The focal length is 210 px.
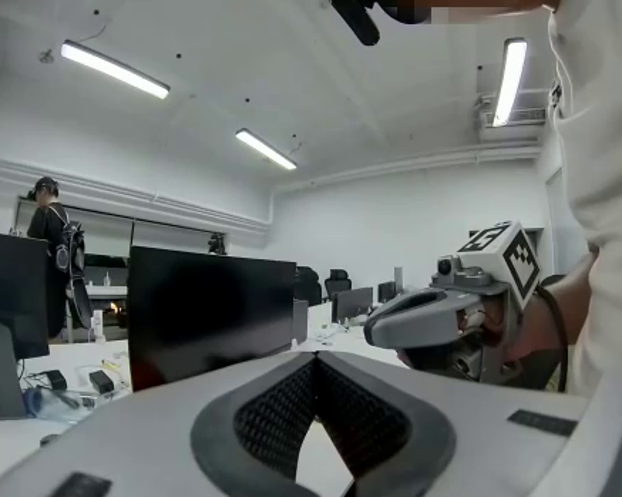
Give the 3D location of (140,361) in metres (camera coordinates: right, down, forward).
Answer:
(-0.402, 0.266, 0.398)

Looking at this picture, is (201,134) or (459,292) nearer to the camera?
(459,292)

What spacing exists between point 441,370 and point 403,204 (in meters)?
3.609

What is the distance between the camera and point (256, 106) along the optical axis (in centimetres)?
277.0

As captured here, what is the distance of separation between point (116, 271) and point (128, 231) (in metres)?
0.756

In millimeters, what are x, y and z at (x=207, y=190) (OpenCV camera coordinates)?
(-1892, -1059, 3633)

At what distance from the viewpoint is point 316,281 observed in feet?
9.553

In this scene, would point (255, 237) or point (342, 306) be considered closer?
point (342, 306)

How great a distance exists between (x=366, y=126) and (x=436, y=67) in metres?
1.401

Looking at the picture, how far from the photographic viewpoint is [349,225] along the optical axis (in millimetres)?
3838

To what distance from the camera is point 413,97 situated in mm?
2441

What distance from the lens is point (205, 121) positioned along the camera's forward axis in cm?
296.6

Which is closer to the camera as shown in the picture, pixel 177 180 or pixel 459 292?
pixel 459 292

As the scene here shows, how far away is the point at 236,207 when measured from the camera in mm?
4154

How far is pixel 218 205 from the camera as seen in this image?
3826 mm

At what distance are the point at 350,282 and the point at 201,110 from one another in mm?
3652

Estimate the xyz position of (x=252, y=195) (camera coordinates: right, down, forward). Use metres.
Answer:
(-1.255, -1.131, 4.467)

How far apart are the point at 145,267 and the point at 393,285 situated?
2887 mm

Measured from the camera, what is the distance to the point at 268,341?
2.570 feet

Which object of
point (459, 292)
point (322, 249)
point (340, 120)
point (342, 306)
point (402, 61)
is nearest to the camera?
point (459, 292)

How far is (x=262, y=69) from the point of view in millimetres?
2133

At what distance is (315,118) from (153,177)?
2726mm

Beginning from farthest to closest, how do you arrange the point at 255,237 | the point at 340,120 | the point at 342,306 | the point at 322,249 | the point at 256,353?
the point at 255,237 > the point at 322,249 > the point at 340,120 > the point at 342,306 > the point at 256,353
